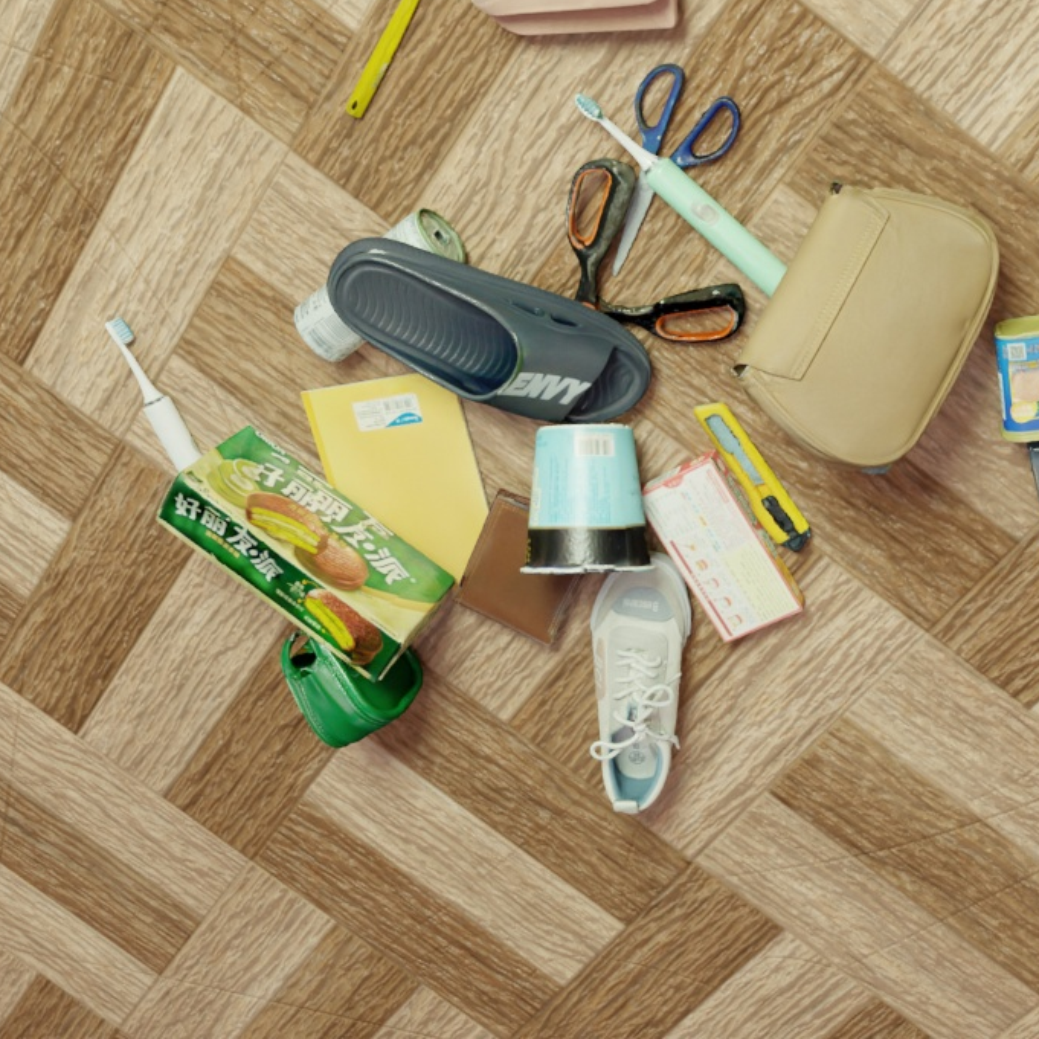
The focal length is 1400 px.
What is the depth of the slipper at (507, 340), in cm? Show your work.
Edge pixels: (326, 285), (646, 391)
True size across the view ≈ 26.5 cm
Size in pixels = √((646 - 326)² + (391 - 285)²) = 337 px
Distance = focal length · true size / size in pixels = 1400 · 26.5 / 337 = 110.1 cm
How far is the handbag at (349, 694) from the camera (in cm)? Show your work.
Edge pixels: (283, 676), (423, 676)
True size across the view ≈ 12.6 cm
Size in pixels = 423 - 283 = 140 px
Distance = focal length · true size / size in pixels = 1400 · 12.6 / 140 = 126.0 cm
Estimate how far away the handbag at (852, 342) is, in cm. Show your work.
Edge pixels: (941, 199), (802, 445)
True size across the view ≈ 20.7 cm
Size in pixels = √((941 - 802)² + (445 - 199)²) = 283 px
Distance = focal length · true size / size in pixels = 1400 · 20.7 / 283 = 102.4 cm
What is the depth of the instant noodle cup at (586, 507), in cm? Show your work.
Edge pixels: (586, 424), (586, 573)
True size across the view ≈ 12.2 cm
Size in pixels = 573 - 424 = 149 px
Distance = focal length · true size / size in pixels = 1400 · 12.2 / 149 = 114.6 cm
